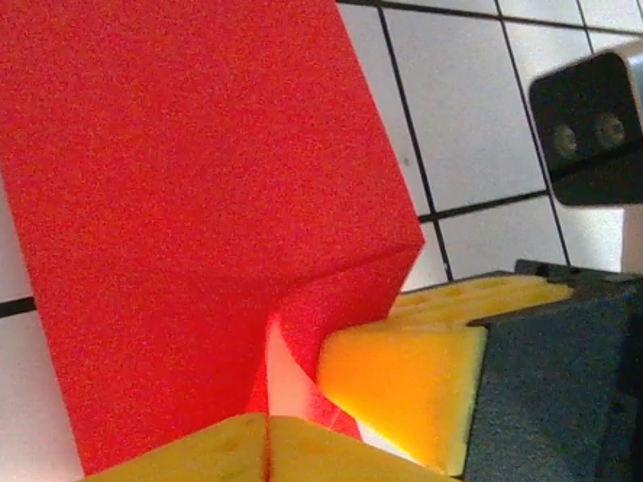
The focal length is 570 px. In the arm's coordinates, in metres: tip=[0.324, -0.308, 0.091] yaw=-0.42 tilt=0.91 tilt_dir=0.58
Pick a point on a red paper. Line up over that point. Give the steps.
Red paper: pixel (209, 199)
Going straight down, the gripper lands at: (122, 424)
Offset right in the picture ≈ 0.012 m
Offset up in the picture ≈ 0.057 m
Picture right, in the arm's axes = (cos(yaw), sin(yaw)) = (cos(-0.42), sin(-0.42)) = (0.913, -0.408)
Picture up, in the arm's axes = (-sin(yaw), cos(yaw)) = (0.408, 0.913)
Move = offset right × picture right + offset up × picture up = 0.012 × (0.913, -0.408) + 0.057 × (0.408, 0.913) = (0.034, 0.047) m
Target = tip + move = (0.324, -0.308) + (0.034, 0.047) = (0.358, -0.261) m
Distance to move = √(0.034² + 0.047²) = 0.058 m
Lined up before moving (within 0.02 m)? 0.058 ≥ 0.02, so no
